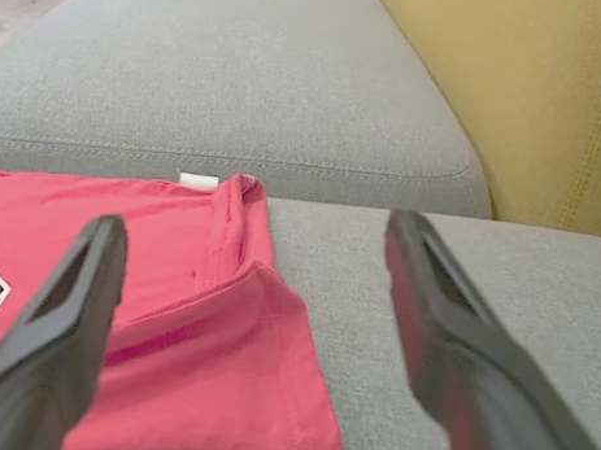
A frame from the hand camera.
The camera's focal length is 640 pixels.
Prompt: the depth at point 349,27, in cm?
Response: Approximately 87.8cm.

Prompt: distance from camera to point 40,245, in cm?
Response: I'd estimate 32.2cm.

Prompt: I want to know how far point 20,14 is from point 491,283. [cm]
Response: Somewhere around 207.8cm.

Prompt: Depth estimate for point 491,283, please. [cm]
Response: Around 36.6cm.

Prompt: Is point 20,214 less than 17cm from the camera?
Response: no

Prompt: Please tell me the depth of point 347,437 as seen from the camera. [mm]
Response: Somewhere near 251mm.

